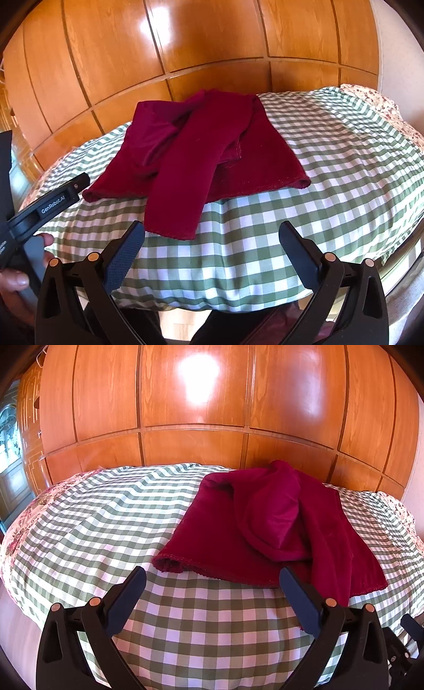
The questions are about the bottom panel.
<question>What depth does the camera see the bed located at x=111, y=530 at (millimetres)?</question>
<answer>265 millimetres.</answer>
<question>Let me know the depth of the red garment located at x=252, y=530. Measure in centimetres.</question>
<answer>25.3 centimetres.</answer>
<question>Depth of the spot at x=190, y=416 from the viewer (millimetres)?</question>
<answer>461 millimetres.</answer>
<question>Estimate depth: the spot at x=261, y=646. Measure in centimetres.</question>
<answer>13.5 centimetres.</answer>
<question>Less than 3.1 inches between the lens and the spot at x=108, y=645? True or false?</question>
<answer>True.</answer>
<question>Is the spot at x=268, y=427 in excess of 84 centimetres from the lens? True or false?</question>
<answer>False.</answer>
